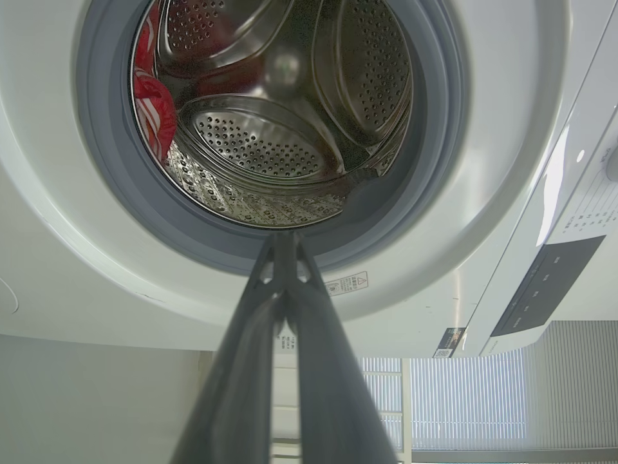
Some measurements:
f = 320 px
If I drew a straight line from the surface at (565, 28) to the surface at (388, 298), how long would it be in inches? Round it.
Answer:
~11 inches
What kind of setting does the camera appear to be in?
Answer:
It is indoors, in front of a white washing machine, with window blinds in the background.
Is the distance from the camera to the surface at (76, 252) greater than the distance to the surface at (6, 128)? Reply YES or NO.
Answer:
YES
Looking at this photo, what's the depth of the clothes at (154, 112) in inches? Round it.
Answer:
~17 inches
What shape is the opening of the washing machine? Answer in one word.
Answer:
Round
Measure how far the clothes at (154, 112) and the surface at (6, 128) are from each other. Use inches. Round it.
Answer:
~8 inches
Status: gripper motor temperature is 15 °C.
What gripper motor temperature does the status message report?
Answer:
The gripper motor temperature is 15 °C.
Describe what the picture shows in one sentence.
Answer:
A gripper points toward the open drum of a white front-loading washing machine, with a piece of red and white fabric inside on the left.
